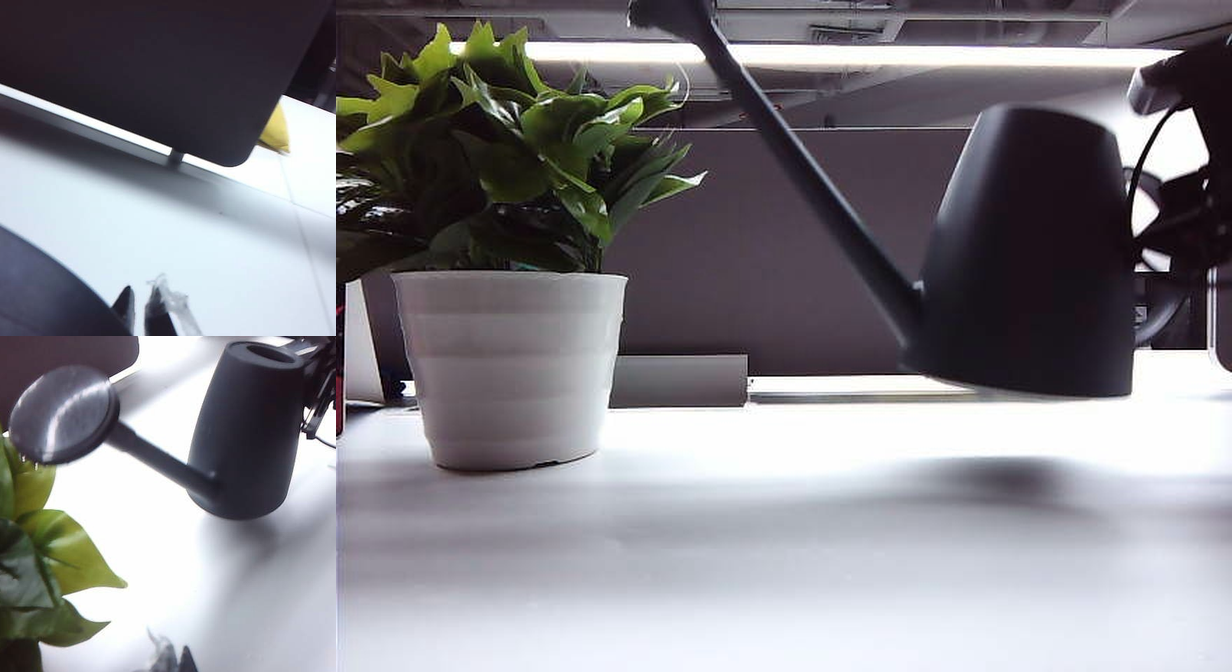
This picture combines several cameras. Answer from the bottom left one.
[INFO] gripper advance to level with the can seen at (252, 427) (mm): 285
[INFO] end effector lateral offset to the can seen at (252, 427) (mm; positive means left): -49
